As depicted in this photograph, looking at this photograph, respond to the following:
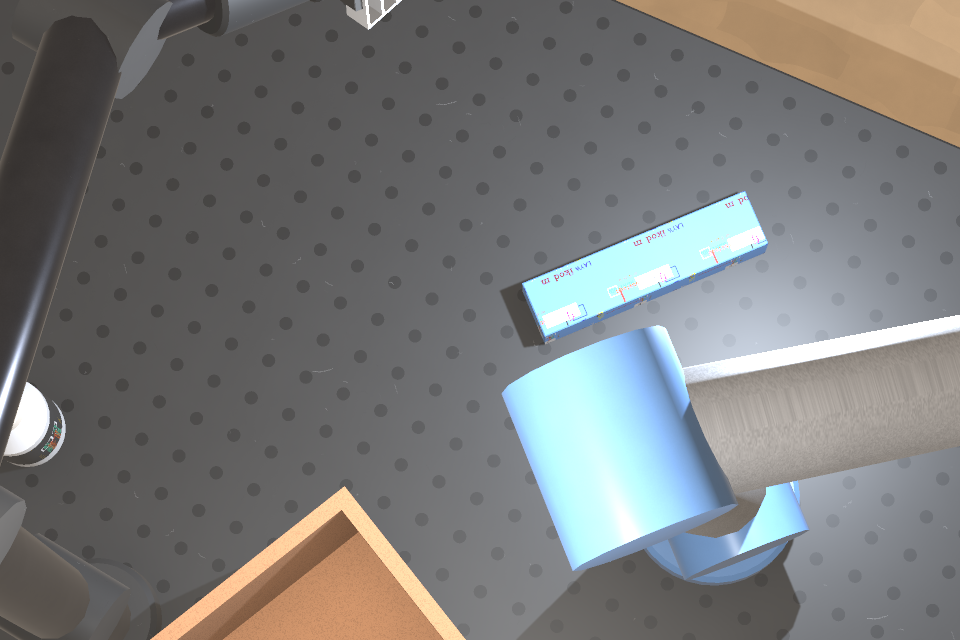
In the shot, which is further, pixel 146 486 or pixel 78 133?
pixel 146 486

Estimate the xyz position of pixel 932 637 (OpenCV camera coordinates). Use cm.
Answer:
(33.1, 23.3, 211.4)

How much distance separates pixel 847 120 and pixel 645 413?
732 mm

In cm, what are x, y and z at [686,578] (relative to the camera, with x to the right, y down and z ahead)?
(14.5, 18.1, 202.3)

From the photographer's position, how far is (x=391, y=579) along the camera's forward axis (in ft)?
6.99

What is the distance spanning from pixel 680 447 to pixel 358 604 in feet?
2.19

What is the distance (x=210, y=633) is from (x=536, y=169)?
430mm

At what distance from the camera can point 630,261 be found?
2.13 m

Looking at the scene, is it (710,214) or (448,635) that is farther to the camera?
(710,214)

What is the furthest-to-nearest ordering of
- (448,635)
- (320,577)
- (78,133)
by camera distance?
(320,577), (448,635), (78,133)

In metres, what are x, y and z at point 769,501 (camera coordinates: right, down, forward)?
(0.200, 0.125, 1.996)

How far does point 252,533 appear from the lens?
2141 mm

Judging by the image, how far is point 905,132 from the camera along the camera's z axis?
7.141 ft

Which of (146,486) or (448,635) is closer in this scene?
(448,635)

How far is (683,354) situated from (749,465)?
2.023 ft

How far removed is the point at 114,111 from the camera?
2.20 metres

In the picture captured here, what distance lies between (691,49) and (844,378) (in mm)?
675

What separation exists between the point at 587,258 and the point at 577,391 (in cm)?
63.3

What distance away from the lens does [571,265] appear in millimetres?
2128

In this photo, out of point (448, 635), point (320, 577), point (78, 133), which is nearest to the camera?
point (78, 133)

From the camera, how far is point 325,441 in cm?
215.1

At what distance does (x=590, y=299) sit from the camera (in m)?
2.12

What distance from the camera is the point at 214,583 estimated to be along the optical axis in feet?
7.01
